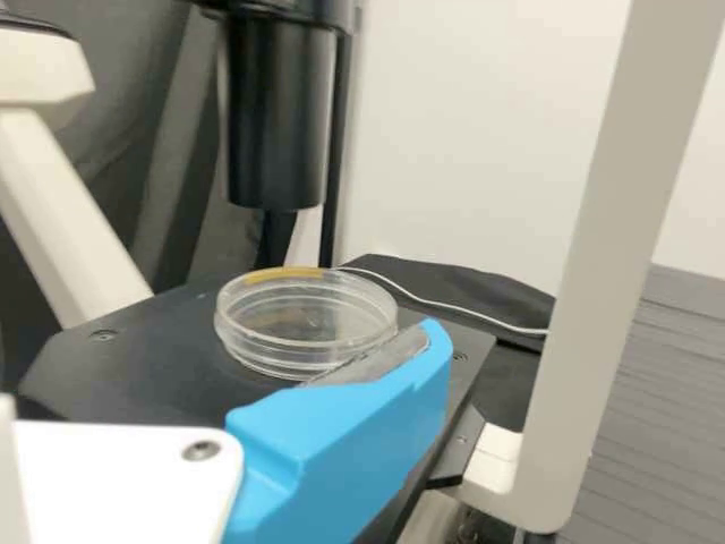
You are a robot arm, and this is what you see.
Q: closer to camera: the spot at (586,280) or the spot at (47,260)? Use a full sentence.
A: The nearer to the camera, of the spot at (586,280) and the spot at (47,260), is the spot at (586,280).
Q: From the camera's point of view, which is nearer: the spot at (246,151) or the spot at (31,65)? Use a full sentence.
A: Weighing the spot at (246,151) against the spot at (31,65) for camera distance, the nearer is the spot at (246,151).
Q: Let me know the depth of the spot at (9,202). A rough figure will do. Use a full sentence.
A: The estimated depth of the spot at (9,202) from the camera is 0.28 metres.
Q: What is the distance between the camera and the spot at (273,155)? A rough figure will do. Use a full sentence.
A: The distance from the camera to the spot at (273,155) is 0.18 metres.
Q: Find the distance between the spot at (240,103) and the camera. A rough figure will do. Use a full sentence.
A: From where the picture was taken, the spot at (240,103) is about 0.18 metres away.
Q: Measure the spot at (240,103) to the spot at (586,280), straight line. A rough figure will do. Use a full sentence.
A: distance from the spot at (240,103) to the spot at (586,280) is roughly 0.13 metres
